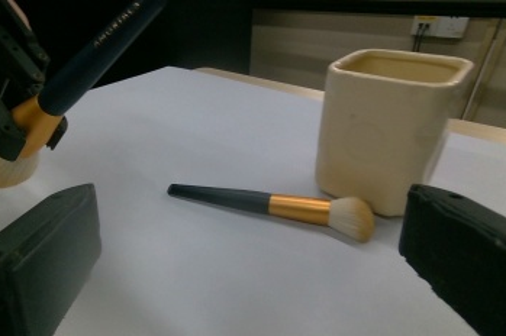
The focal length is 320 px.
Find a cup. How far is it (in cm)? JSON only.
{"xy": [393, 90], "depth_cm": 19.7}
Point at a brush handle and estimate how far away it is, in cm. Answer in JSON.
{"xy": [76, 78], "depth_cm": 16.2}
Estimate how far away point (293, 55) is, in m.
1.596
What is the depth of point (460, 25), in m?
1.125
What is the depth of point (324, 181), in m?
0.267
